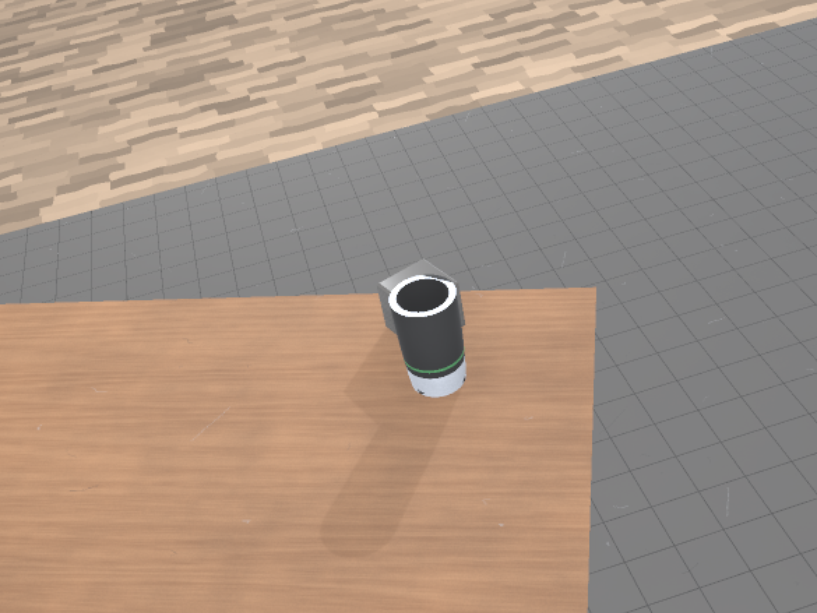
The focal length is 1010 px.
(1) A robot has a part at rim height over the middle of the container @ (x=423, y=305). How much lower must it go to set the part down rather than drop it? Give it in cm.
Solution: 4.3
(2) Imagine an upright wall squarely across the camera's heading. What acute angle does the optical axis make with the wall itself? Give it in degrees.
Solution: 52
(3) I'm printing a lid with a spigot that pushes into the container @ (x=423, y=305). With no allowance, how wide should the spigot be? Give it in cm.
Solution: 2.5
